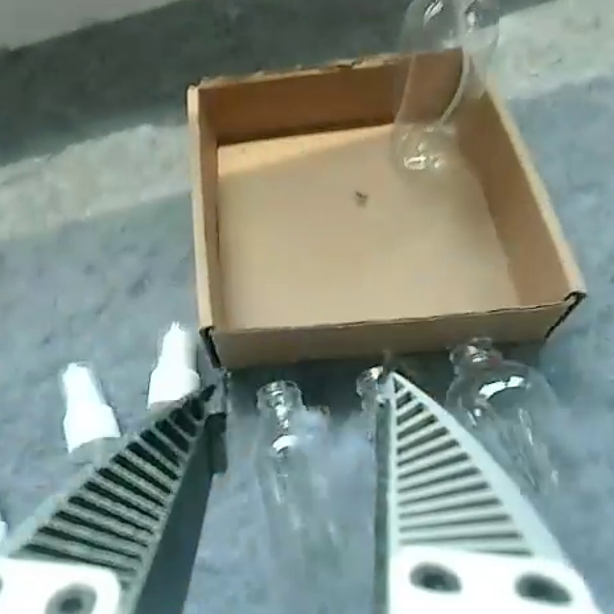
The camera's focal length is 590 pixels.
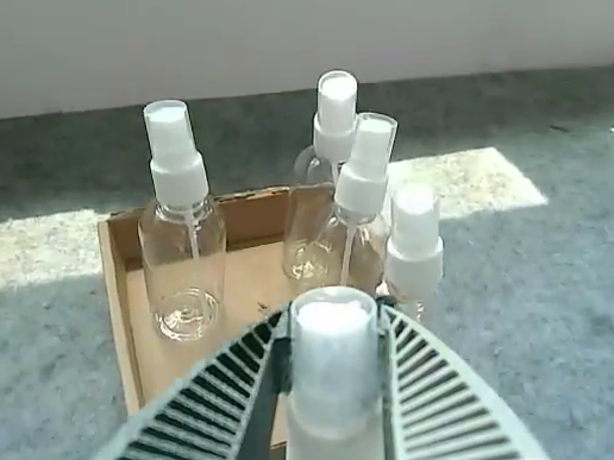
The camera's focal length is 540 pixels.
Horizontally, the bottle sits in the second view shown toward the left.
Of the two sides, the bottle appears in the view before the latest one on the right.
